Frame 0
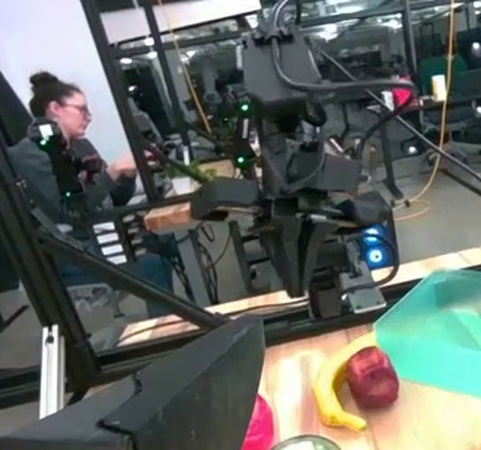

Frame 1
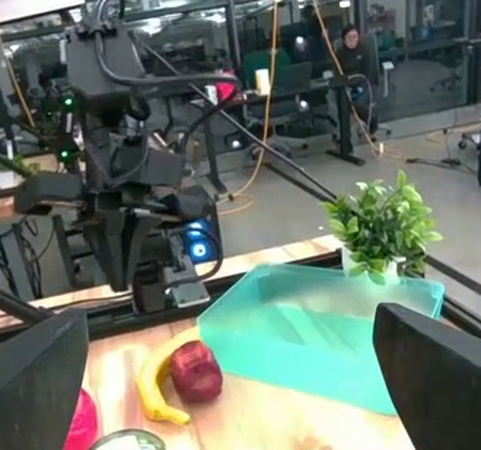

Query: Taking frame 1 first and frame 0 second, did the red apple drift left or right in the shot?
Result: right
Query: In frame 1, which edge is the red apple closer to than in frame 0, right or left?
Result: left
